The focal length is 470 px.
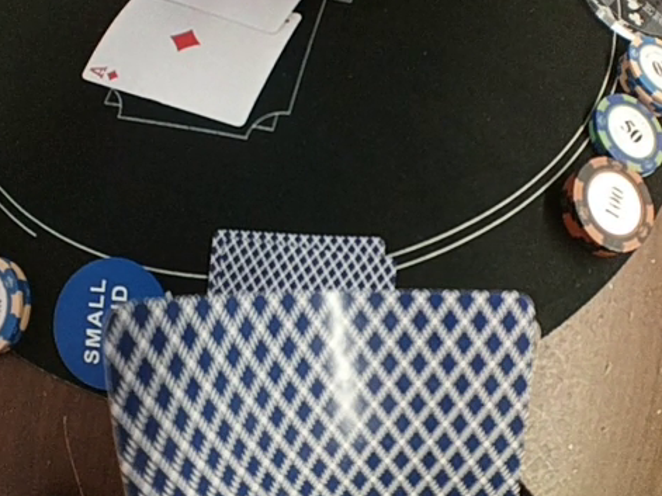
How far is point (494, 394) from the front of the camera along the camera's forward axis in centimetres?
6.0

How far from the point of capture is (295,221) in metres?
0.172

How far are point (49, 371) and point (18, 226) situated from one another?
0.202 feet

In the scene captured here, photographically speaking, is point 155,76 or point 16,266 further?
point 155,76

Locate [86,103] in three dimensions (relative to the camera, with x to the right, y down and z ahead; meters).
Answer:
(-0.108, -0.063, 0.183)

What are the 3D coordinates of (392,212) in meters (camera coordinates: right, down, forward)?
(0.023, -0.013, 0.173)

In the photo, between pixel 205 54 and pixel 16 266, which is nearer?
pixel 16 266

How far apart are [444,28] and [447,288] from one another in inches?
4.61

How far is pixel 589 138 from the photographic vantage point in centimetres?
18.2

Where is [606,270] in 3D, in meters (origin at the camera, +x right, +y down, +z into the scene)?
(0.112, 0.010, 0.170)

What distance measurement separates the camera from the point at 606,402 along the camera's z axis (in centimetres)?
16.0

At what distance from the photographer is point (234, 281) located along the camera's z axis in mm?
164

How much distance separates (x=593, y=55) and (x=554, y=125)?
0.174 feet

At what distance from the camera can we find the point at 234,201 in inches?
6.82

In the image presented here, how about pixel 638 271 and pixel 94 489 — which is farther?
pixel 638 271

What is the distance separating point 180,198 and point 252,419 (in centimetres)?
13.4

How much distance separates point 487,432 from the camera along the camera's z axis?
2.36 inches

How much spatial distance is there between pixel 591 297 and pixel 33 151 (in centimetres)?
24.3

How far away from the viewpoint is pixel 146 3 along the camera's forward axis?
194mm

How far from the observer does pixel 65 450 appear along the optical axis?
0.503 feet

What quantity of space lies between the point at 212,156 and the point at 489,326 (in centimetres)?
14.3
